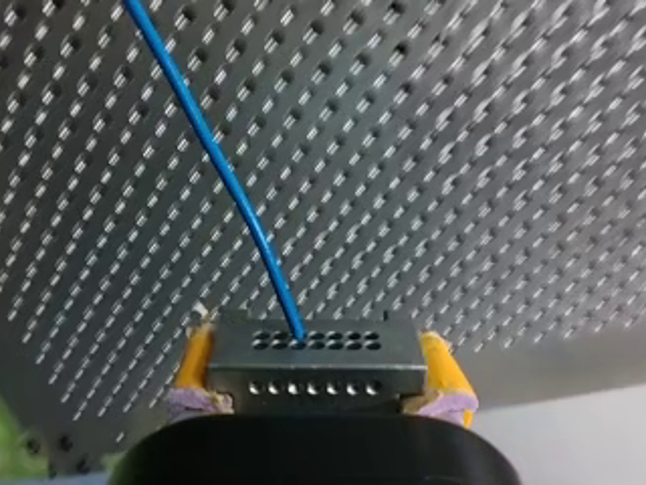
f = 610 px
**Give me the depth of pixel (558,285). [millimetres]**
398 mm.

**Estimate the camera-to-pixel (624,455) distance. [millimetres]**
502 mm.

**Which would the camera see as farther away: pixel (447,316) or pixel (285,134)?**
Pixel (447,316).

